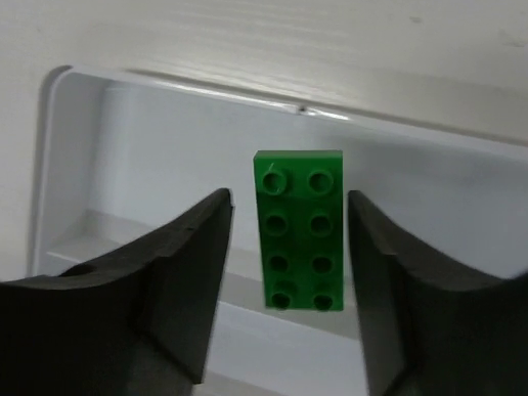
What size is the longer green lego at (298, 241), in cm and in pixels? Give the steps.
True size ≈ 6.0 cm
Opposite edges: (298, 151), (299, 308)
Size in pixels = sqrt((299 - 298)^2 + (308 - 151)^2) = 157 px
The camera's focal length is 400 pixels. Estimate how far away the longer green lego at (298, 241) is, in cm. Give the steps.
Distance = focal length * true size / size in pixels = 400 * 6.0 / 157 = 15.3 cm
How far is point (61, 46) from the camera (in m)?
0.243
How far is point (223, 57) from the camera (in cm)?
22.4
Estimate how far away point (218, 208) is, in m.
0.124
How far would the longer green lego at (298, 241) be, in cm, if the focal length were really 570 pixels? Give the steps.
Distance = focal length * true size / size in pixels = 570 * 6.0 / 157 = 21.8 cm
